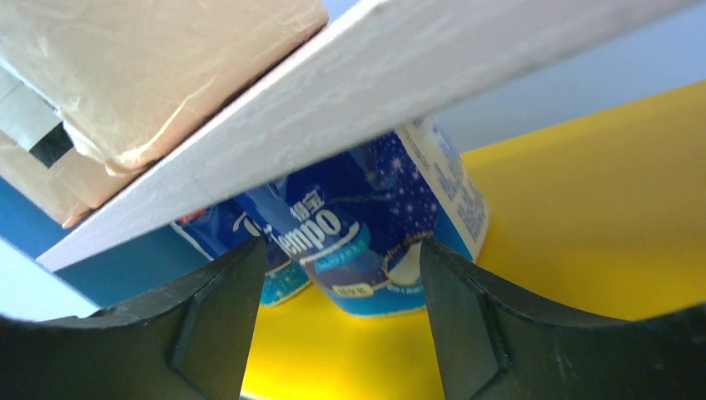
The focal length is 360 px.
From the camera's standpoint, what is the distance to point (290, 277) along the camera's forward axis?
254 millimetres

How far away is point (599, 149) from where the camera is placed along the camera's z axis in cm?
18.8

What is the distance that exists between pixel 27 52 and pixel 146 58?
3.4 centimetres

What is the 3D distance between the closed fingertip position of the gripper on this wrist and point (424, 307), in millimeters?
56

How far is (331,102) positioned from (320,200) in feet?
0.339

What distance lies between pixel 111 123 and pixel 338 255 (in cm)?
9.5

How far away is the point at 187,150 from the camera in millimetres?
62

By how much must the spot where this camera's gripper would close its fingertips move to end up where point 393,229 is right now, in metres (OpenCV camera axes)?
(0.021, -0.006, 0.004)

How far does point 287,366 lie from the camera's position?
210mm

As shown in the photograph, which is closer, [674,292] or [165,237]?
[674,292]

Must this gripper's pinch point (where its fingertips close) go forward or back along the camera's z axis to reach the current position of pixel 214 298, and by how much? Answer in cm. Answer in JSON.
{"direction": "back", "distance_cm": 5.8}

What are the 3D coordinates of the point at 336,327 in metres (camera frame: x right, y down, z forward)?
(-0.008, 0.074, 0.209)

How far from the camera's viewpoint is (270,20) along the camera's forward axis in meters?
0.114

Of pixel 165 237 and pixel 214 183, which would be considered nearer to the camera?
pixel 214 183

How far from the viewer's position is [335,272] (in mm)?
163

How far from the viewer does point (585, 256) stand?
146 millimetres

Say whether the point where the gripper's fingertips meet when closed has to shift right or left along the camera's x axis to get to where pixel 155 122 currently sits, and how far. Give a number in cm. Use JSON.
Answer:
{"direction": "left", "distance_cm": 5.6}

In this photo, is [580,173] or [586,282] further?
[580,173]

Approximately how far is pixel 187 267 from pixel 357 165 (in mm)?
220

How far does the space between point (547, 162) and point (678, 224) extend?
0.079m

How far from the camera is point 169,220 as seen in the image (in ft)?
0.288

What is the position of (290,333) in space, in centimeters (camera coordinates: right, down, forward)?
(-3.8, 8.6, 23.1)

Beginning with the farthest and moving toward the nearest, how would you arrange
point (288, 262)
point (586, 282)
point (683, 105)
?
point (288, 262), point (683, 105), point (586, 282)

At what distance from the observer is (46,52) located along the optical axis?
0.327 feet

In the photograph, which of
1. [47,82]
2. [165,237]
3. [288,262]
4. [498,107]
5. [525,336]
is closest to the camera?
[525,336]

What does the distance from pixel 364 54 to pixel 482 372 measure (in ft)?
0.254

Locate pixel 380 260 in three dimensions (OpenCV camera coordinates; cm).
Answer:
(1.3, 2.6, 15.7)
